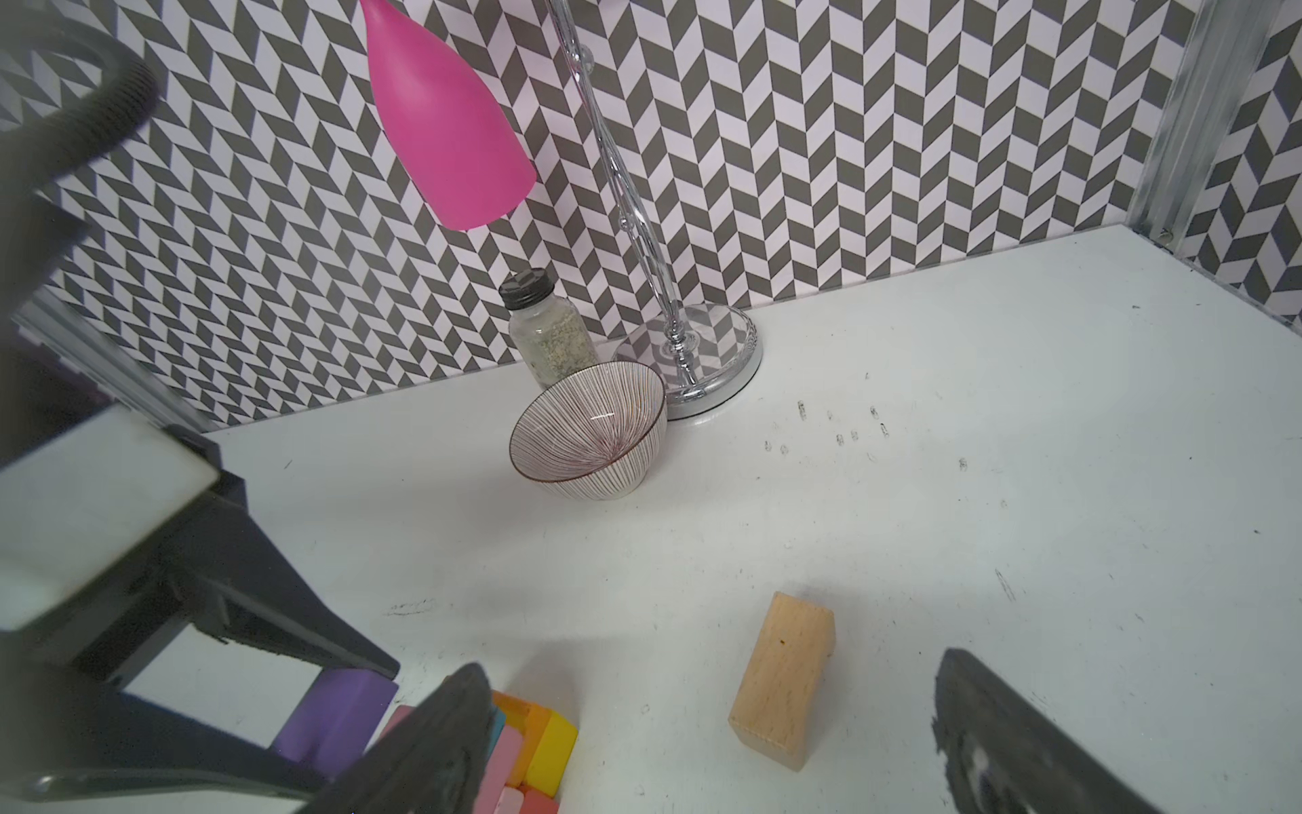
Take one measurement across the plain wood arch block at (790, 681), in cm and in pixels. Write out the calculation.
Real size ≈ 3.0 cm
Opposite edges: (746, 669), (817, 689)
Size in pixels = √((817 − 746)² + (689 − 669)²) = 74 px
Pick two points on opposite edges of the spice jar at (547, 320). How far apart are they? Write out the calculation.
Real size ≈ 5.7 cm
Opposite edges: (512, 339), (575, 307)
Size in pixels = √((575 − 512)² + (339 − 307)²) = 71 px
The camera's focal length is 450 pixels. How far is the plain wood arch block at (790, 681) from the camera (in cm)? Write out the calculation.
Depth = focal length × real size / size in pixels = 450 × 3.0 / 74 = 18.2 cm
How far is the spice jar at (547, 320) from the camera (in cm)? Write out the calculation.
Depth = focal length × real size / size in pixels = 450 × 5.7 / 71 = 36.1 cm
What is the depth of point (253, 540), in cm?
14.6
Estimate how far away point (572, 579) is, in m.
0.294
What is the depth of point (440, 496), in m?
0.387
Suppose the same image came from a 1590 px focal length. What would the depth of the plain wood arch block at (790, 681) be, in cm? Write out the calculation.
Depth = focal length × real size / size in pixels = 1590 × 3.0 / 74 = 64.5 cm
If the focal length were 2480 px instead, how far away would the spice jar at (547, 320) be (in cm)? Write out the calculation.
Depth = focal length × real size / size in pixels = 2480 × 5.7 / 71 = 199.1 cm
